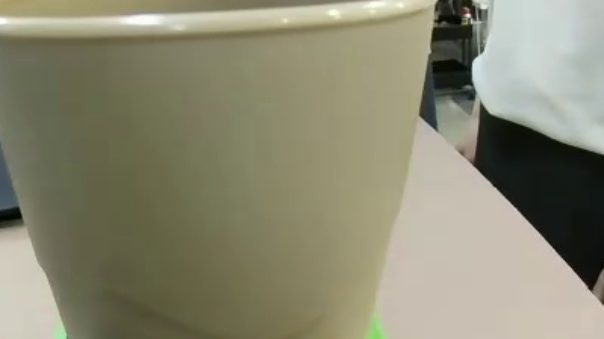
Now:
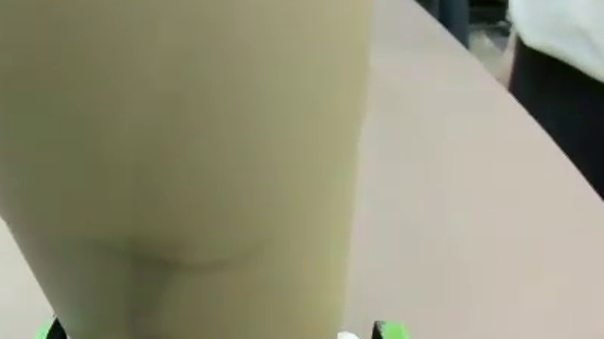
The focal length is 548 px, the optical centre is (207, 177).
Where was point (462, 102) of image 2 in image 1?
[428, 180]
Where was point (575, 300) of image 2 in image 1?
out of view
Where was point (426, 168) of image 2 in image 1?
[396, 248]
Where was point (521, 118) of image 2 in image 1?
[485, 192]
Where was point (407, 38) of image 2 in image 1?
hidden
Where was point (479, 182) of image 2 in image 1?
[446, 258]
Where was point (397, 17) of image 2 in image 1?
hidden
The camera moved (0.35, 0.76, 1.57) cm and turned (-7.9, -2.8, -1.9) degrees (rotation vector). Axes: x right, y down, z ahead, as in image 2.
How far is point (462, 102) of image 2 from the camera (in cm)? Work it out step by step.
In image 1: (428, 180)
Lens distortion: too large to triangulate
Estimated depth ≈ 32.2 cm
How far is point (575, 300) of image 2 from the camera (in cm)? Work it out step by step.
In image 1: out of view, so can't triangulate
Estimated depth ≈ 18.0 cm
